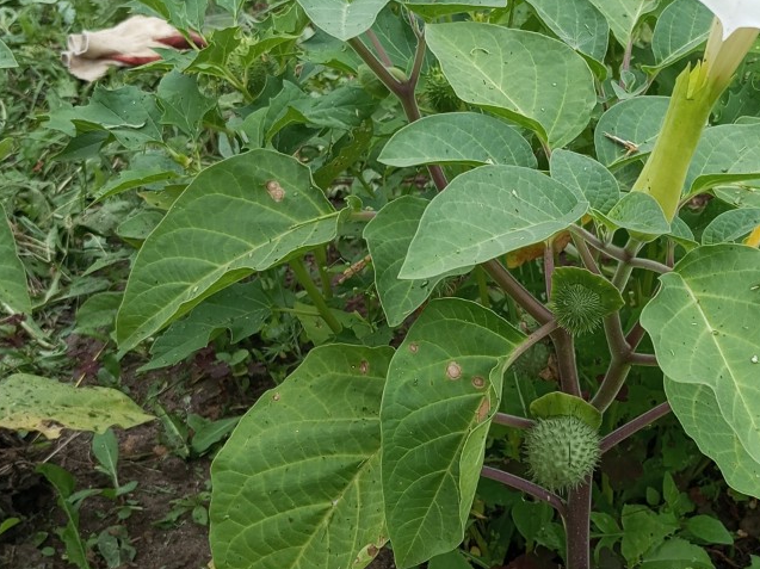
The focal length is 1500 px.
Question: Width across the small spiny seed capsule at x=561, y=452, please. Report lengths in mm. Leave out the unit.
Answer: 37

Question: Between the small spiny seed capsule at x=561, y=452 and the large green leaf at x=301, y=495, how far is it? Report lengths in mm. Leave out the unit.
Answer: 132

